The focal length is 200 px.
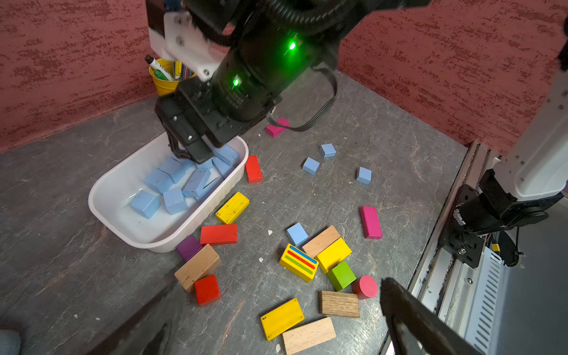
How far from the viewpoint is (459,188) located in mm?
488

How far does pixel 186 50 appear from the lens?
20.4 cm

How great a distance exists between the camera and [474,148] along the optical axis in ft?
1.94

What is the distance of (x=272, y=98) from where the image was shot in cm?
18.1

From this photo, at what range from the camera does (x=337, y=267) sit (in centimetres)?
32.4

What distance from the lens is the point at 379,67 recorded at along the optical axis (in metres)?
0.69

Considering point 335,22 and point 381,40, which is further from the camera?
point 381,40

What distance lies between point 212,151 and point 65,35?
0.43m

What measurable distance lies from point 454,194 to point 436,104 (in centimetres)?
30.6

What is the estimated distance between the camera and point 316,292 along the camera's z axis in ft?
1.07

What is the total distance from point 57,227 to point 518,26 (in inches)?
39.26

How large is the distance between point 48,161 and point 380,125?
79.0cm

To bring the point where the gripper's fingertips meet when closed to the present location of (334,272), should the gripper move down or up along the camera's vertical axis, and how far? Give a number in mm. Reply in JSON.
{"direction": "down", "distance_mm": 95}

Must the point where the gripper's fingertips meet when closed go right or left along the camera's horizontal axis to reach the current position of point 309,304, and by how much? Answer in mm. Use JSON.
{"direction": "right", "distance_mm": 44}

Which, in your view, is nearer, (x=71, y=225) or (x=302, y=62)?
(x=302, y=62)

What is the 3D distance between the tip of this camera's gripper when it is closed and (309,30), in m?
0.14

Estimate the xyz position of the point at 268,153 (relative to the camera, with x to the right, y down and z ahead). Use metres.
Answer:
(-0.031, -0.049, 0.476)

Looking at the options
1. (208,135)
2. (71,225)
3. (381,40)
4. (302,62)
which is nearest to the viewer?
(302,62)

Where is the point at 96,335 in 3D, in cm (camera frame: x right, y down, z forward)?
(-24.5, 19.9, 26.3)

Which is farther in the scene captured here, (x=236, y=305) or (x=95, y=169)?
(x=95, y=169)

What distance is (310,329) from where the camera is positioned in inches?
11.24

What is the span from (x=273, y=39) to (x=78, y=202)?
44.0cm

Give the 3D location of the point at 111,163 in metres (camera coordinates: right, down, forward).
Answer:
(-0.350, -0.024, 0.409)

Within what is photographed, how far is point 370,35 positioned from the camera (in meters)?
0.66

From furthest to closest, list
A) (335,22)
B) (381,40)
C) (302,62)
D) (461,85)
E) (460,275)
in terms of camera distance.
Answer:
(381,40) > (461,85) > (460,275) > (302,62) > (335,22)

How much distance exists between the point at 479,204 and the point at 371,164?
20.8 cm

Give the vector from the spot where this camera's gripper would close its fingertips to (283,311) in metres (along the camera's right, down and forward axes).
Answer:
(0.002, 0.138, 0.198)
